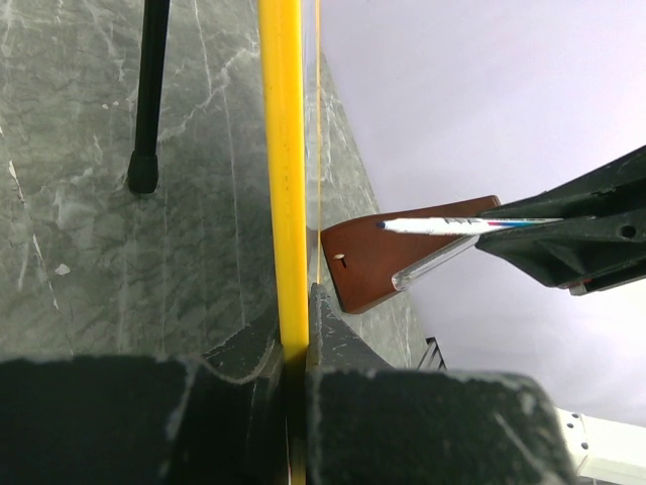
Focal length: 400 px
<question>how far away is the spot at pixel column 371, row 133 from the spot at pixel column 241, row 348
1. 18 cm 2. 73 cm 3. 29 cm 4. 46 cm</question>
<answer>2. 73 cm</answer>
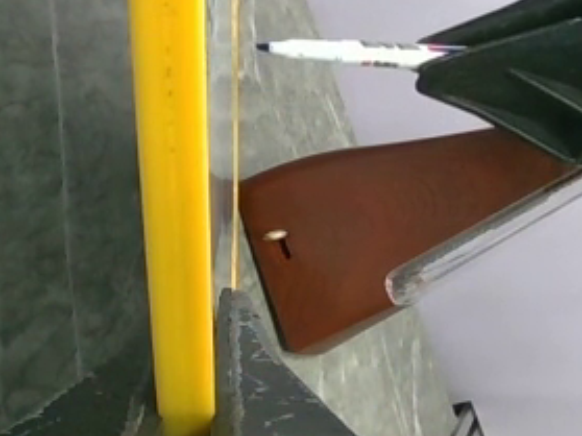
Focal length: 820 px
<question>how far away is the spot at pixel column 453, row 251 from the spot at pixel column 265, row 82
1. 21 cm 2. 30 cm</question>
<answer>1. 21 cm</answer>
